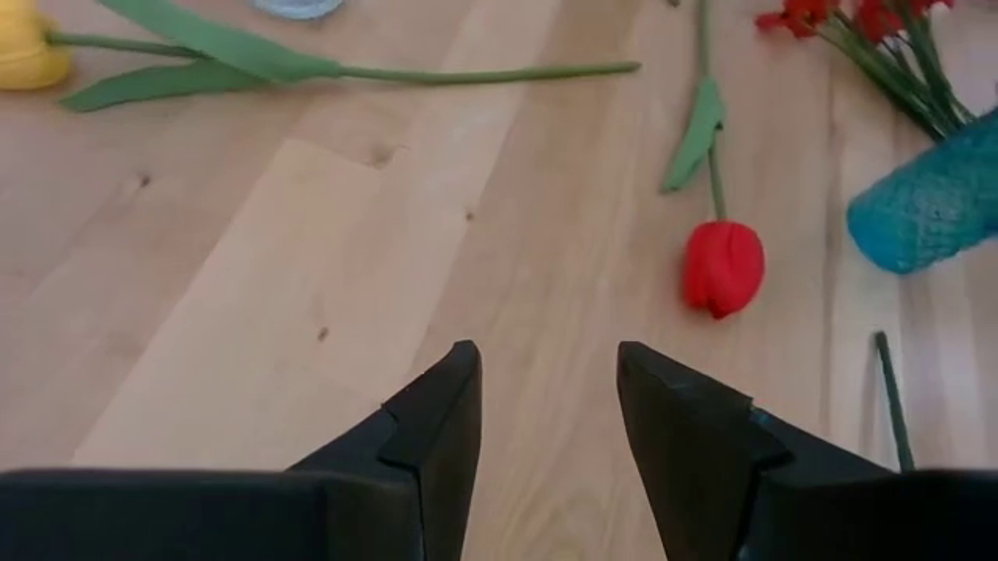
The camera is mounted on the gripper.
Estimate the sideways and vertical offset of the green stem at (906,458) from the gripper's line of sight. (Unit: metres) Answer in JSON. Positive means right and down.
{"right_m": 0.184, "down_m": 0.105}

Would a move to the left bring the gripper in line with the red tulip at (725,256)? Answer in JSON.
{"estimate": false}

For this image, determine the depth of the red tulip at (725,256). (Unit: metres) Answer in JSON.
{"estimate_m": 0.230}

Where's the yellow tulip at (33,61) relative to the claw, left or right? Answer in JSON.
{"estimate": "left"}

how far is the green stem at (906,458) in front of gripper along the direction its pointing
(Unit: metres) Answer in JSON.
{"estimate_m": 0.102}

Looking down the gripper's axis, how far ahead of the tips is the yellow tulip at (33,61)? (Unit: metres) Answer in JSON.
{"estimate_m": 0.128}

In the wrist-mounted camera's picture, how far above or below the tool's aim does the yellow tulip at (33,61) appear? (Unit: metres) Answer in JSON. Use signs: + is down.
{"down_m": -0.071}

